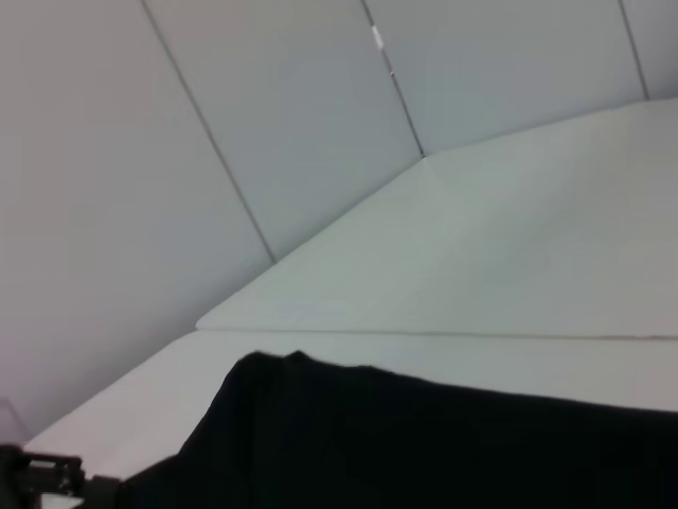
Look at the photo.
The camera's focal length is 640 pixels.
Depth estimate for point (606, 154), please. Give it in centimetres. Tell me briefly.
The depth of point (606, 154) is 76.8 centimeters.
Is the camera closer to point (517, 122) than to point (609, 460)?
No.
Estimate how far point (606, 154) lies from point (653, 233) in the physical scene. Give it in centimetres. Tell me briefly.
distance from point (653, 233) to point (606, 154) is roughly 26.6 centimeters
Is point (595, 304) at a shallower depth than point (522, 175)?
Yes.
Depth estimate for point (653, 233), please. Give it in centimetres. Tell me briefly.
Along the camera's viewing axis, point (653, 233) is 53.0 centimeters out.
